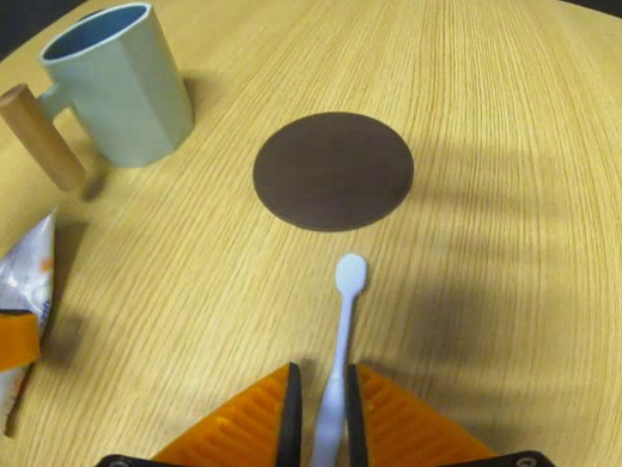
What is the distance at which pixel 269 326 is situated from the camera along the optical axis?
0.530ft

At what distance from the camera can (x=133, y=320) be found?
168 mm

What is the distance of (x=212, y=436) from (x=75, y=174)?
6.47 inches

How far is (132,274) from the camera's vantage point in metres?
0.182

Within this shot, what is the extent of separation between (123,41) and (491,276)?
0.216m

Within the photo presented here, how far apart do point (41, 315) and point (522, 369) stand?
230 mm

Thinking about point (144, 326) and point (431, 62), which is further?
point (431, 62)

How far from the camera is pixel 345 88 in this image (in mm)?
248

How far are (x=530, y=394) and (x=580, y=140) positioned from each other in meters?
0.183

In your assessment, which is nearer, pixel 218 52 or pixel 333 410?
pixel 333 410

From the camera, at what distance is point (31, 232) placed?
6.77 inches

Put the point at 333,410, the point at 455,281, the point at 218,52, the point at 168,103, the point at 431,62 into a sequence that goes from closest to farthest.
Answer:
the point at 333,410
the point at 455,281
the point at 168,103
the point at 431,62
the point at 218,52

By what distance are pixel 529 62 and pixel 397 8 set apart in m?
0.155

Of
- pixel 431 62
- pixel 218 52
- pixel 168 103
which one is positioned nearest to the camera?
pixel 168 103

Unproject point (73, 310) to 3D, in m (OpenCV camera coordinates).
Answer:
(-0.125, 0.048, 0.172)

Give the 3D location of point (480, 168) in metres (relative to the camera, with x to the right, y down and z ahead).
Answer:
(0.095, -0.040, 0.198)

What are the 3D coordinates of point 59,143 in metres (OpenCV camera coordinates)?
(-0.129, -0.049, 0.162)

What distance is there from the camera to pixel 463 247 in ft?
0.568

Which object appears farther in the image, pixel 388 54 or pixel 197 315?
pixel 388 54

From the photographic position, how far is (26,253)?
170 mm

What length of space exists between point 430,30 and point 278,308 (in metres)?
0.301

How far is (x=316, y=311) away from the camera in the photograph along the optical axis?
0.164m

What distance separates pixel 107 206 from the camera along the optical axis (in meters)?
0.210
